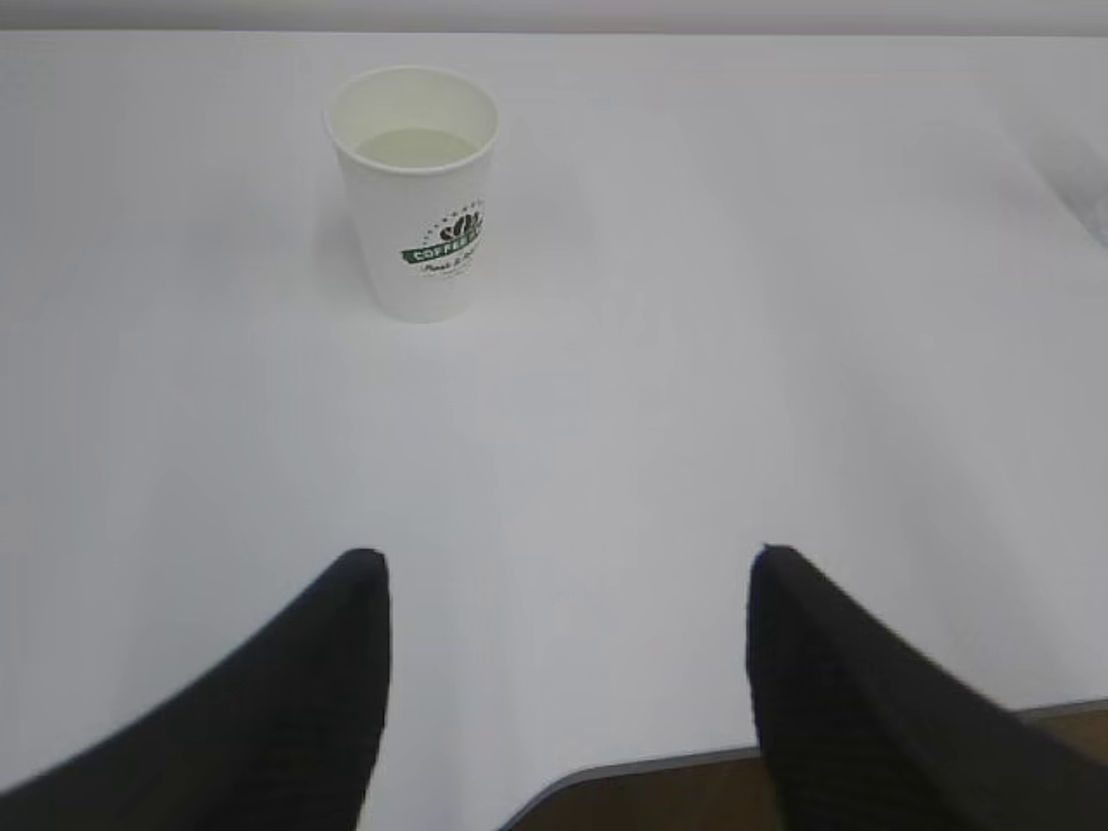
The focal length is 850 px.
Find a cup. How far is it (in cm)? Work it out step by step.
Location: (412, 128)
Edge pixels: (397, 66), (464, 307)
Size in pixels = √((464 − 397)² + (307 − 66)²) = 250 px
Actual size ≈ 13.2 cm
Distance = focal length × actual size ÷ size in pixels = 850 × 13.2 ÷ 250 = 44.9 cm
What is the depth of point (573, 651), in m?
0.37
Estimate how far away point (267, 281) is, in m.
0.50
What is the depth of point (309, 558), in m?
0.39
